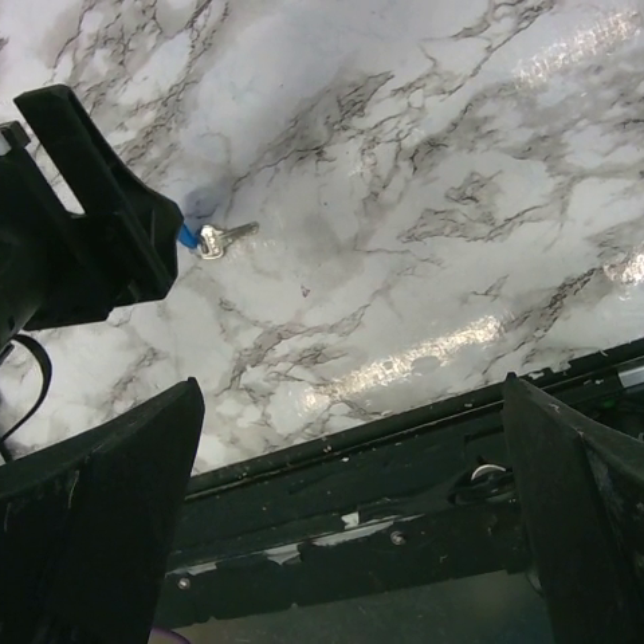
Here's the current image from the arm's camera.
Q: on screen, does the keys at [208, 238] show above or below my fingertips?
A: above
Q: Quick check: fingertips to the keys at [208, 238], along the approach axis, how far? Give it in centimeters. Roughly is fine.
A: 22 cm
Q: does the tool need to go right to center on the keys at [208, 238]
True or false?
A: false
